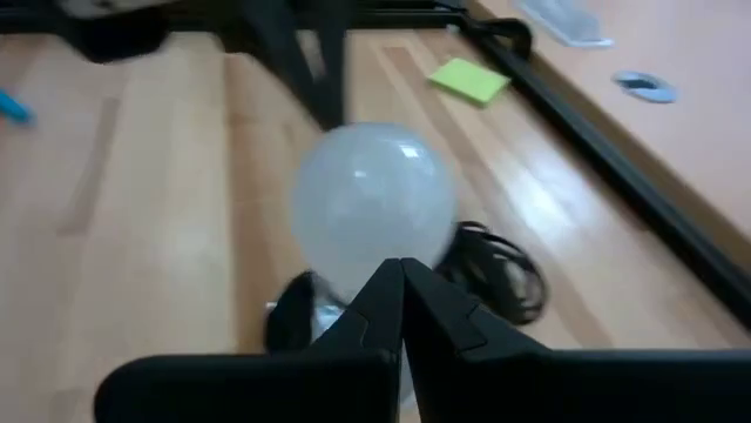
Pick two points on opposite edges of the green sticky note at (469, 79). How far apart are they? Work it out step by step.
Real size: about 7.4 cm
Opposite edges: (441, 66), (496, 92)
Size in the image = sqrt((496 - 441)^2 + (92 - 66)^2) = 61 px
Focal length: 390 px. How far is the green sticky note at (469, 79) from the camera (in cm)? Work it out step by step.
Distance from the camera = focal length * real size / size in the image = 390 * 7.4 / 61 = 47.3 cm
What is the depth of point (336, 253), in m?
0.141
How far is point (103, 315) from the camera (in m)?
0.223
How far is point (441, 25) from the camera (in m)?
0.554
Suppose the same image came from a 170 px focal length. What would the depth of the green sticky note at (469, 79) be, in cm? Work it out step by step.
Distance from the camera = focal length * real size / size in the image = 170 * 7.4 / 61 = 20.6 cm
